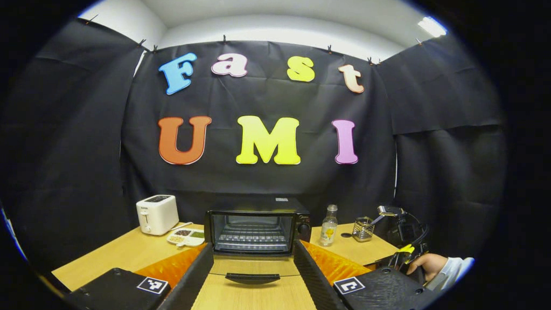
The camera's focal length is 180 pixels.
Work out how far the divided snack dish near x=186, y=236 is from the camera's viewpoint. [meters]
The divided snack dish near x=186, y=236 is at a depth of 0.525m.
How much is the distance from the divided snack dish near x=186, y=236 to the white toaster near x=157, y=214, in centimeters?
The segment joining the divided snack dish near x=186, y=236 and the white toaster near x=157, y=214 has a length of 15.1cm.
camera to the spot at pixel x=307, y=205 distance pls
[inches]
The camera sees the spot at pixel x=307, y=205 at a depth of 34.1in.
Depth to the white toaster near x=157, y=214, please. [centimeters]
Seen from the camera, the white toaster near x=157, y=214 lies at a depth of 50.6cm.
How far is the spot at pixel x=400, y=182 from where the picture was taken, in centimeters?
In this image, the depth of the spot at pixel x=400, y=182 is roughly 87.0cm.
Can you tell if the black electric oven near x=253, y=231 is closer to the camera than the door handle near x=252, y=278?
no
